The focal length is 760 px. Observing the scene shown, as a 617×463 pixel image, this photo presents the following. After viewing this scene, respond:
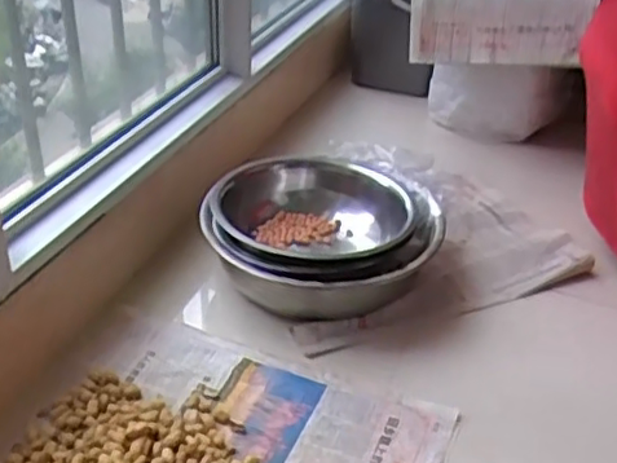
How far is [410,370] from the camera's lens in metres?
1.080

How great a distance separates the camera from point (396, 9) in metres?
1.772

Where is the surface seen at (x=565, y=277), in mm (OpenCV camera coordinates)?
(439, 78, 1290)

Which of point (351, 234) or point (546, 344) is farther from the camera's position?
point (351, 234)

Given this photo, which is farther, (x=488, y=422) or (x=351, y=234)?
(x=351, y=234)

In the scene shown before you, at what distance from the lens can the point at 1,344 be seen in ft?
3.157

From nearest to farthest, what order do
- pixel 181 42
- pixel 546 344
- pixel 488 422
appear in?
pixel 488 422 → pixel 546 344 → pixel 181 42

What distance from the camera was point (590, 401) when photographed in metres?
1.091

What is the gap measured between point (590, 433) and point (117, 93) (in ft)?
3.018

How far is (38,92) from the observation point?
121.6cm

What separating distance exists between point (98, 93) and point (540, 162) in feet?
3.505

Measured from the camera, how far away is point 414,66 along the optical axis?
1.741m

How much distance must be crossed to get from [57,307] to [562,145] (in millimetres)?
1259

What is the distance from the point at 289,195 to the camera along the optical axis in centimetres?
129.5

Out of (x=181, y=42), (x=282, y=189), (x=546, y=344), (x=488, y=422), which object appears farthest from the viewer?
(x=181, y=42)

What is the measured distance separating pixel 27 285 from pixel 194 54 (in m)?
0.624

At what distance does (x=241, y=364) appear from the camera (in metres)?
1.077

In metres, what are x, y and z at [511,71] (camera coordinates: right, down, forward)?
(0.437, -0.343, 1.630)

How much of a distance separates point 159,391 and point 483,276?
571mm

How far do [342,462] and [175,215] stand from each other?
75.7 centimetres

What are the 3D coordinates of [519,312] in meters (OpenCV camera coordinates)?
(0.339, 0.130, 1.220)

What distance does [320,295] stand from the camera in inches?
43.05
